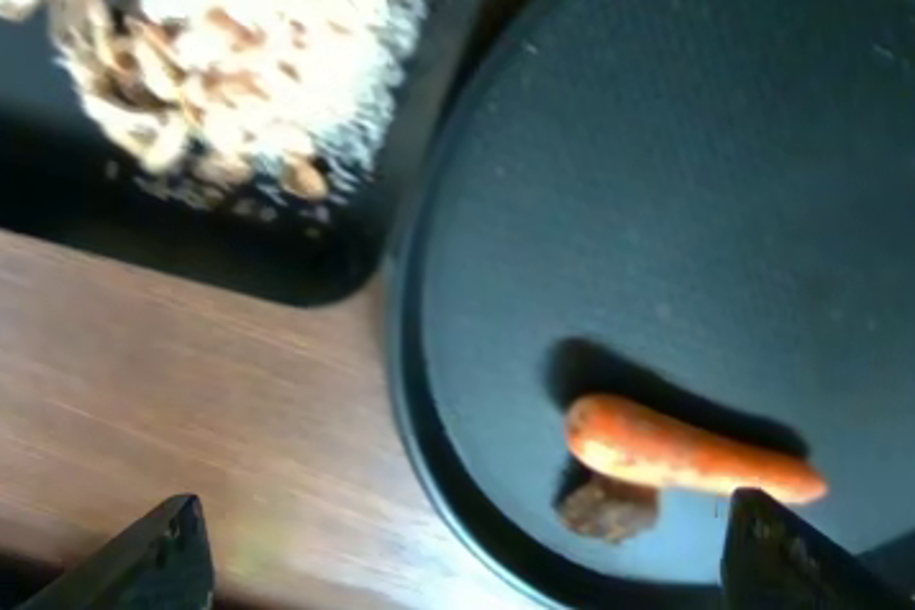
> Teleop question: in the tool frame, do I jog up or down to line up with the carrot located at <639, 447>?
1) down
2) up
1)
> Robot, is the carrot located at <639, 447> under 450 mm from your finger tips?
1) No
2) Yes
2)
